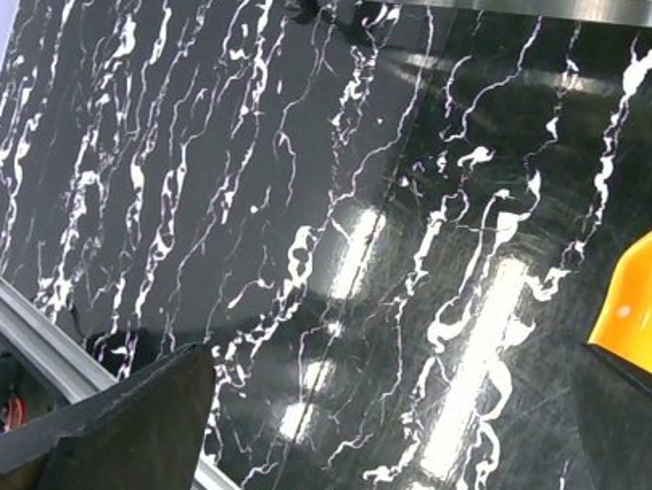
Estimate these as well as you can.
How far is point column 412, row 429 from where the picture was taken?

It's about 387 millimeters away.

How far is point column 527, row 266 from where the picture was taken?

It's about 352 millimeters away.

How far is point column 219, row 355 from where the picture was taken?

It's about 505 millimeters away.

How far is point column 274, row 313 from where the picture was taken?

It's about 474 millimeters away.

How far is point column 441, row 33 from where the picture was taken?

It's about 408 millimeters away.

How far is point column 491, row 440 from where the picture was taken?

It's about 353 millimeters away.

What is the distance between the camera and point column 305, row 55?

It's 484 millimeters away.

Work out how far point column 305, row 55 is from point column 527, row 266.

Just about 241 millimeters.

